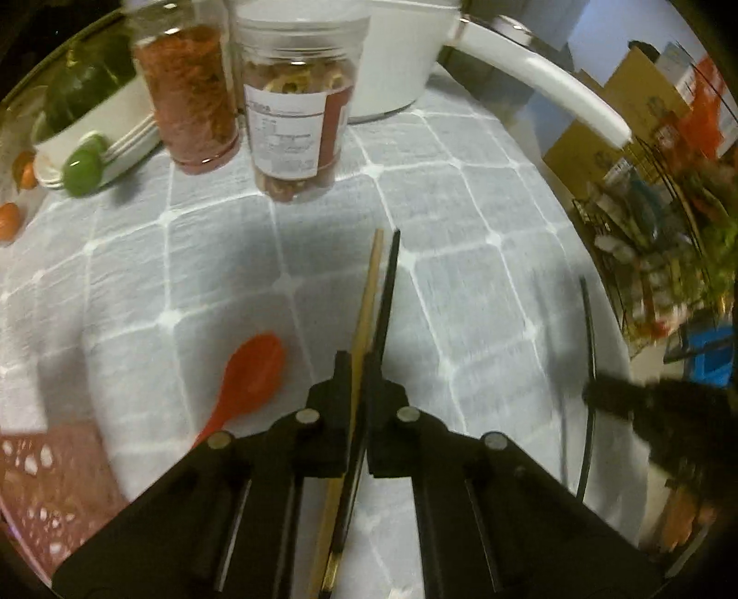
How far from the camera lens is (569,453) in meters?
0.138

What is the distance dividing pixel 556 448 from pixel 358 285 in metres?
0.183

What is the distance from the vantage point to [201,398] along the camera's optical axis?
0.125 m

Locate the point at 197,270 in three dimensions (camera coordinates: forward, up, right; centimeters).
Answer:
(14.6, 1.2, -9.3)

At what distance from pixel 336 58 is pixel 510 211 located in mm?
173

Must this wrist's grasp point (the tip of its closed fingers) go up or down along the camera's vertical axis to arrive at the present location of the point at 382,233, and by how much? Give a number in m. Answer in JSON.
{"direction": "up", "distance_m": 0.069}

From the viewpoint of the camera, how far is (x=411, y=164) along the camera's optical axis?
0.195m

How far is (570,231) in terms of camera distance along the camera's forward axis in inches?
7.97

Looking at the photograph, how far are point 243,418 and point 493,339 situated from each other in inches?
5.95

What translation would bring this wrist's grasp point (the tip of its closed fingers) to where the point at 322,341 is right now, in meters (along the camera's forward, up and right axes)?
(0.015, 0.008, -0.018)

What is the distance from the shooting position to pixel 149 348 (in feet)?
0.415

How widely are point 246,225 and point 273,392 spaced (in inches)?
3.87

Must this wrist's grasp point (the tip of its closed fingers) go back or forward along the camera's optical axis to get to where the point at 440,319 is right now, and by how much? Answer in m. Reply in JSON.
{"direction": "forward", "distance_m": 0.029}

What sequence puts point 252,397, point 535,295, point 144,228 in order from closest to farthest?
1. point 252,397
2. point 144,228
3. point 535,295

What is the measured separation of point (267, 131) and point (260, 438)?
0.422 ft

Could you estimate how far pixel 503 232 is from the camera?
0.617 feet

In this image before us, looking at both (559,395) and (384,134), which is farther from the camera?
(384,134)

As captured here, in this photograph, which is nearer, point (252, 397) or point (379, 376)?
point (379, 376)

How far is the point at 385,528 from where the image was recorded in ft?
0.374

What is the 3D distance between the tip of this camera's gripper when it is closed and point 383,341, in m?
0.025

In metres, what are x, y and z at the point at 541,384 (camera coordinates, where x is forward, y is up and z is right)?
(0.155, -0.064, 0.125)

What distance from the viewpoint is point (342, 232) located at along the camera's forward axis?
0.169 meters

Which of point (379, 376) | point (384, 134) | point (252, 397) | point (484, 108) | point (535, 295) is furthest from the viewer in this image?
point (484, 108)

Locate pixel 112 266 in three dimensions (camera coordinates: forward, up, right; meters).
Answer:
(0.135, 0.016, -0.161)

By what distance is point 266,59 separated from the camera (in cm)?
8.0

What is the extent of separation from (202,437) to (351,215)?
15.3 centimetres

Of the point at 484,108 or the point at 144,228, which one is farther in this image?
the point at 484,108
